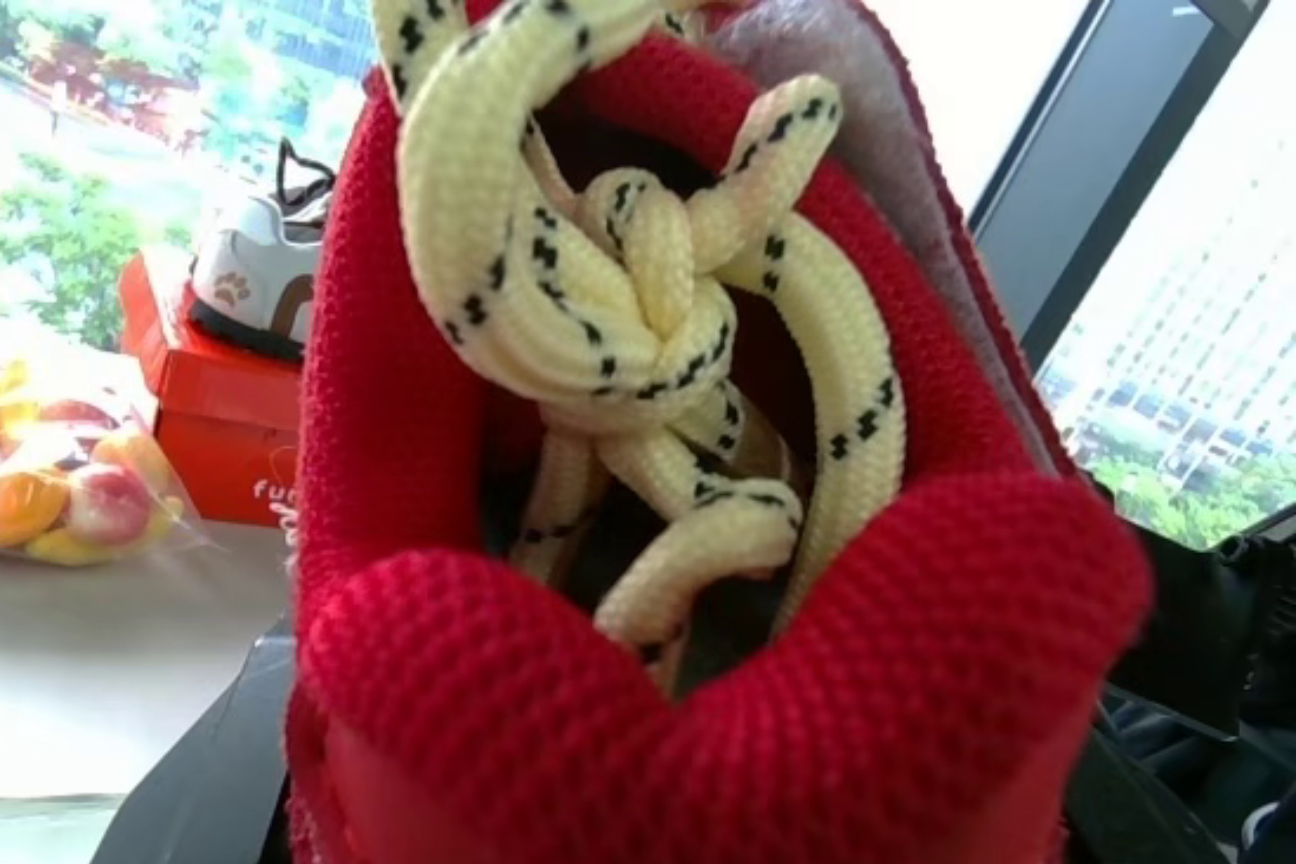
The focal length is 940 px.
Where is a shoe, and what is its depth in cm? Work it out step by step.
Location: (683, 711)
Opposite edges: (291, 538), (1138, 548)
Apparent span = √((1138 − 291)² + (548 − 538)²) = 847 px
Actual span ≈ 5.4 cm
Depth = focal length × actual span / apparent span = 940 × 5.4 / 847 = 6.0 cm
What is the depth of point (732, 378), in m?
0.069
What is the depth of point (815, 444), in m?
0.067
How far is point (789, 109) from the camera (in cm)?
6.2
